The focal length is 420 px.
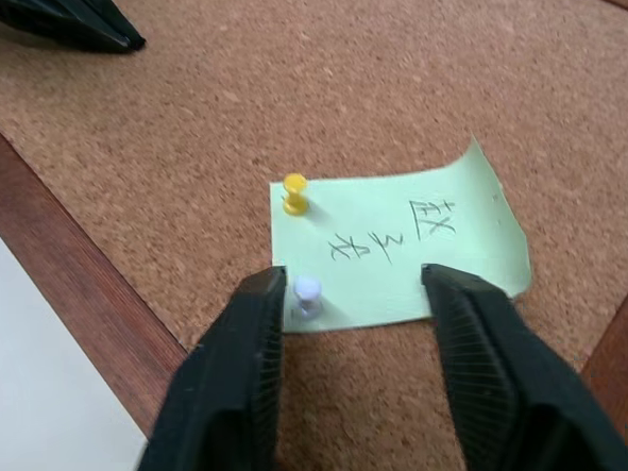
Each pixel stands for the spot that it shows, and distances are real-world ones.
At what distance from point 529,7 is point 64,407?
0.835ft

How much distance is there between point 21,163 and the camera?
0.133 metres

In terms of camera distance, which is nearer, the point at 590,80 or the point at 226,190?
the point at 226,190

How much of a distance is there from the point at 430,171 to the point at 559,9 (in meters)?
0.142

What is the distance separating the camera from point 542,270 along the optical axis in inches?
4.82

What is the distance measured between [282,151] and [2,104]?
0.105m

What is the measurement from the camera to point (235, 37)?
18.0cm

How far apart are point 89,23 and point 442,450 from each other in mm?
189

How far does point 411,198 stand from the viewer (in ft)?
0.440

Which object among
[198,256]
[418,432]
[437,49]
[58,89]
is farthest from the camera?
[437,49]

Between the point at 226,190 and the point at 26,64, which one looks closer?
the point at 226,190

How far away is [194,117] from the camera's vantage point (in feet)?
0.496

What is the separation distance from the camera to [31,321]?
0.112 m

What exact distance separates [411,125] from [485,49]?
6.6 cm

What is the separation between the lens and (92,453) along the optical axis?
96 millimetres

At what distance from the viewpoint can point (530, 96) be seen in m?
0.168

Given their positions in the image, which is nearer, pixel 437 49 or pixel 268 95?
pixel 268 95

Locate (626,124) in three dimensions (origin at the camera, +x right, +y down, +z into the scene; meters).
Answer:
(0.122, -0.043, 0.162)

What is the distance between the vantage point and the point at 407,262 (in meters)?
0.121

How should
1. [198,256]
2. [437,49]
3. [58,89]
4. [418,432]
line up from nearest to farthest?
1. [418,432]
2. [198,256]
3. [58,89]
4. [437,49]

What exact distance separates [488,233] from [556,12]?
5.99 inches

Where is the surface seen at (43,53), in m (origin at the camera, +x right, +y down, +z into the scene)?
(-0.110, -0.074, 0.169)

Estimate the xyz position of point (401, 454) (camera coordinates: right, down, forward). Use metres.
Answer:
(0.020, 0.050, 0.093)
